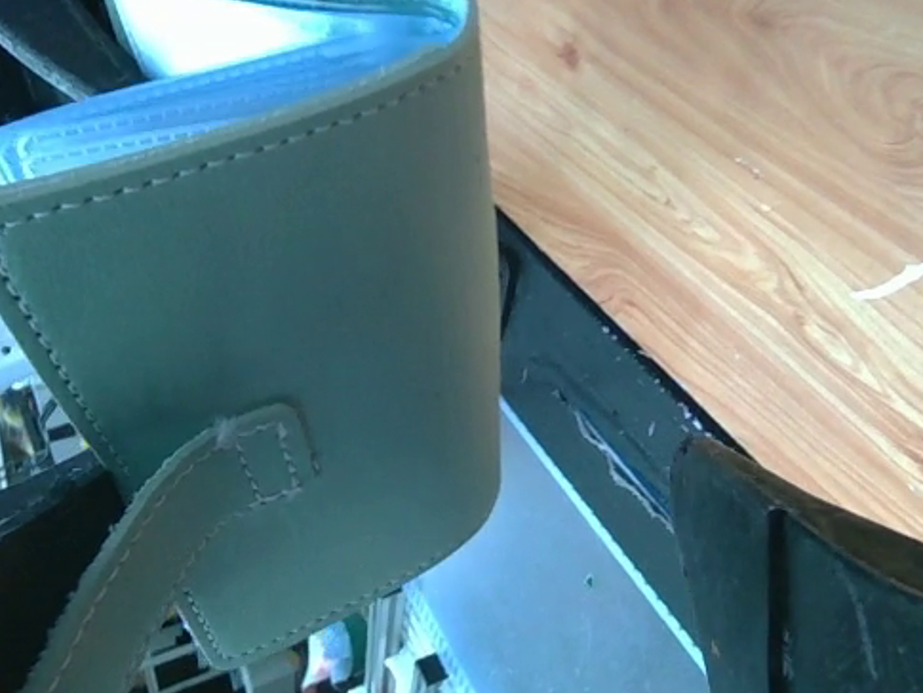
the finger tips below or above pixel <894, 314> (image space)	below
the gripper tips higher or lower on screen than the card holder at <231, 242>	lower
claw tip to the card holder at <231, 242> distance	6.5 centimetres
